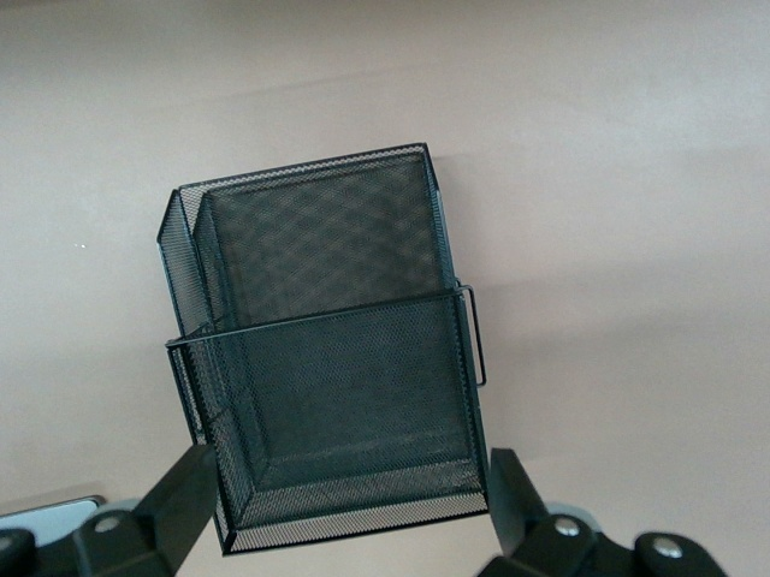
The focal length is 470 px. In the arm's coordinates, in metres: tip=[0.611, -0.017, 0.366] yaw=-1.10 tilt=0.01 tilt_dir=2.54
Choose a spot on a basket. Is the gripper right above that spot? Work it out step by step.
Basket: pixel (321, 355)
Where the gripper would land: (378, 303)
Error right in the image ~ -0.066 m
Error up in the image ~ -0.059 m
Image right, in the arm's axes = (cos(yaw), sin(yaw)) = (cos(-1.10), sin(-1.10)) = (0.454, -0.891)
Image up, in the arm's axes = (-sin(yaw), cos(yaw)) = (0.891, 0.454)
Move = error right * image right + error up * image up = -0.066 * (0.454, -0.891) + (-0.059) * (0.891, 0.454) = (-0.083, 0.032) m
Target = tip + move = (0.611, -0.017) + (-0.083, 0.032) = (0.528, 0.015) m
Distance to move = sqrt((-0.083)**2 + 0.032**2) = 0.089 m
Lined up (within 0.02 m)? 0.089 >= 0.02, so no
